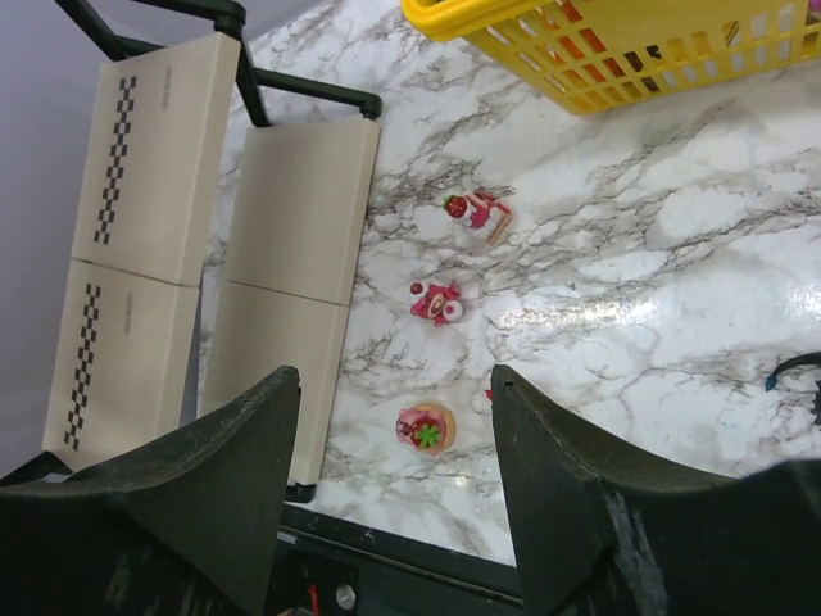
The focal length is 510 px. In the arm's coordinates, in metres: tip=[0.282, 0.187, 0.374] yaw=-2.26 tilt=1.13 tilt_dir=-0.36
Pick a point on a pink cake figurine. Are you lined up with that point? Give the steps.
Pink cake figurine: at (438, 304)
Going straight down, the gripper lands at: (643, 382)
Offset right in the image ≈ -0.182 m
Offset up in the image ≈ 0.084 m
Image right, in the arm's axes = (cos(yaw), sin(yaw)) = (cos(-2.26), sin(-2.26)) = (-0.636, -0.772)
Image up, in the arm's axes = (-sin(yaw), cos(yaw)) = (0.772, -0.636)
Move = offset right × image right + offset up × image up = -0.182 × (-0.636, -0.772) + 0.084 × (0.772, -0.636) = (0.181, 0.087) m
Goal = tip + move = (0.282, 0.187) + (0.181, 0.087) = (0.463, 0.274) m
Length of the move = √(0.181² + 0.087²) = 0.201 m
Lined up (within 0.02 m)? 0.201 ≥ 0.02, so no
